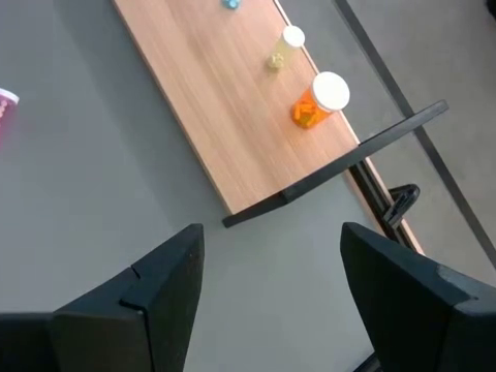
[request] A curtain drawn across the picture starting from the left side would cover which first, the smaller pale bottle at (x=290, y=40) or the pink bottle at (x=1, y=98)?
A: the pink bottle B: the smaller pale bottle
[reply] A
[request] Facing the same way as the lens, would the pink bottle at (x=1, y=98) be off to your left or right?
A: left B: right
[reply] A
